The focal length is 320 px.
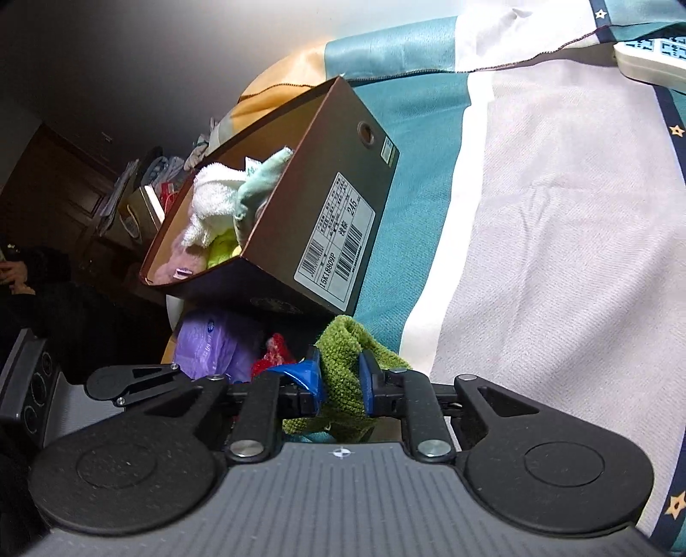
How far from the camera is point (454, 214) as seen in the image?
0.242m

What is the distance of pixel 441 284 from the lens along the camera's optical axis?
0.728 feet

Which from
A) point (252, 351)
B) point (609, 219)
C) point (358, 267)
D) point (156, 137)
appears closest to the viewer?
point (609, 219)

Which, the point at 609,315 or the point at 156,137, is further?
the point at 156,137

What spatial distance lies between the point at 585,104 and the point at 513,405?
277mm

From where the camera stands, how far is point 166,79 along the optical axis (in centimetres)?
68.7

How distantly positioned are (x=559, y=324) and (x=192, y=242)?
0.356 m

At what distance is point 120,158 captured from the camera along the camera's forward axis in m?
1.566

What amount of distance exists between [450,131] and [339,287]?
0.192 metres

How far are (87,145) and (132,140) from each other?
938mm

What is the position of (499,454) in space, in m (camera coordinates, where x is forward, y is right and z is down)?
(0.051, 0.031, 0.035)

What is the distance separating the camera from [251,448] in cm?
5.6

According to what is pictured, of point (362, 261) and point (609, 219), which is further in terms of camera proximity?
point (362, 261)

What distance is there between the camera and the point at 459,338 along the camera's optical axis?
0.634 ft

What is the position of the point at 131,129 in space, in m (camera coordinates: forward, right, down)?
(1.090, -0.956, -0.672)

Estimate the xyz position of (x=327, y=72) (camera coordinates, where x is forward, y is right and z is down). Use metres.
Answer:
(0.457, -0.027, -0.346)

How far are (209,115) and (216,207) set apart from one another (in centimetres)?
70.0

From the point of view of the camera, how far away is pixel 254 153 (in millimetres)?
405

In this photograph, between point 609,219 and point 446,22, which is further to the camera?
point 446,22

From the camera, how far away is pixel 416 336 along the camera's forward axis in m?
0.213

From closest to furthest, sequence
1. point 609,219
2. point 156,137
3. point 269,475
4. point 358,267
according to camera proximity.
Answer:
point 269,475 < point 609,219 < point 358,267 < point 156,137

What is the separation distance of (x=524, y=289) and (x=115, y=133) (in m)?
1.808

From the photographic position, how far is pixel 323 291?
0.239 meters
